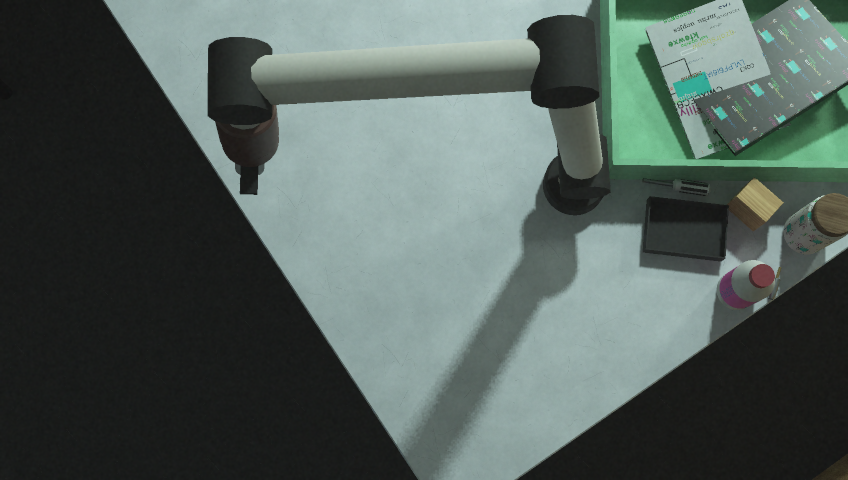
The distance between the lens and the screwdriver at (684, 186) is 1.55 m.
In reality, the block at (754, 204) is 0.05 m wide.
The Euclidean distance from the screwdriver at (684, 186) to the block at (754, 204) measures 0.10 m.
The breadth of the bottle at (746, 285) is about 0.05 m.
